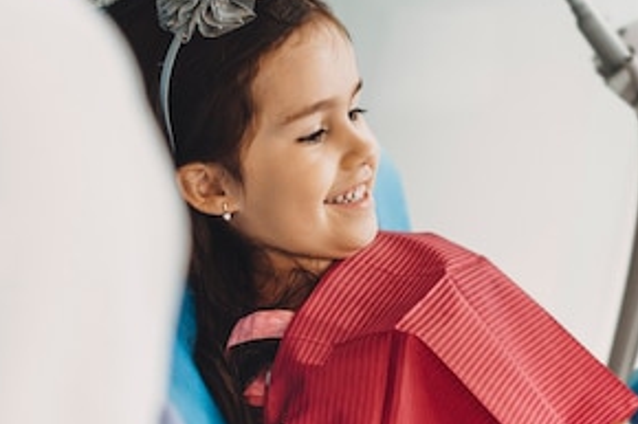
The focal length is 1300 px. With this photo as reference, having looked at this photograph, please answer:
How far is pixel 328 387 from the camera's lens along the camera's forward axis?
2.95 ft

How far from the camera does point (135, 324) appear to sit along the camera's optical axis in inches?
14.8

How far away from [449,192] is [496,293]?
0.89 metres

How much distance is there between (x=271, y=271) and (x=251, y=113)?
14 centimetres

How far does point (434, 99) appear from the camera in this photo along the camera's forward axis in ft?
6.04

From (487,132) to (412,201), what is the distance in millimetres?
147

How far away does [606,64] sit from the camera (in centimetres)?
145

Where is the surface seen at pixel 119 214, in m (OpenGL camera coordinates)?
(-0.06, 0.00, -0.37)

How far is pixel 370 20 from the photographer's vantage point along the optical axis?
175cm

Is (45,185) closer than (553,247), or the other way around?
(45,185)

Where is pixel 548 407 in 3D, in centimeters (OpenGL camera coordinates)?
(17, -14, -95)

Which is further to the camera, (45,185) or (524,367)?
(524,367)

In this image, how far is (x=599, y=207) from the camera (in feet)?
6.50

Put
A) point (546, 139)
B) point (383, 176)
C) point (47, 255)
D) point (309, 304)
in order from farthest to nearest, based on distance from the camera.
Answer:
1. point (546, 139)
2. point (383, 176)
3. point (309, 304)
4. point (47, 255)

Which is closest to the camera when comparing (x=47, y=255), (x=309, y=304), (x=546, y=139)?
(x=47, y=255)

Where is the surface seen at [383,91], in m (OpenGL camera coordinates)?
(0.09, 0.17, -1.80)

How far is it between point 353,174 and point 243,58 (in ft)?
0.39

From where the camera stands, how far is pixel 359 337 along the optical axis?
36.0 inches

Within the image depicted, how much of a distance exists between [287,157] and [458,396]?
215 mm

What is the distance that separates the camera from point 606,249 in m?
2.01

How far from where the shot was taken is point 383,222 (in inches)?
47.0

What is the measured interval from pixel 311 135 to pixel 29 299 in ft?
2.05

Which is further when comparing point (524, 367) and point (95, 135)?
point (524, 367)
